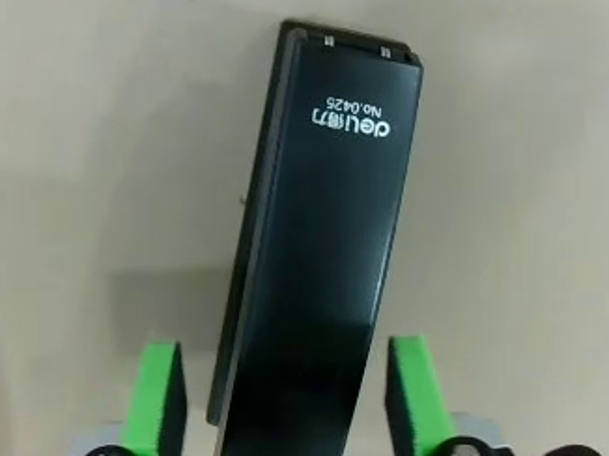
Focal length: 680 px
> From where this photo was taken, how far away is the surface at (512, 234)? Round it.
7 in
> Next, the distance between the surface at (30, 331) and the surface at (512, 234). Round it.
5 in
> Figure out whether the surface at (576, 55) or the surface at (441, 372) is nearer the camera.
the surface at (576, 55)
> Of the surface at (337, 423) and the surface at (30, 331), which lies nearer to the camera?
the surface at (337, 423)
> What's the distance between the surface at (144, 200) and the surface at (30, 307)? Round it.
2 in
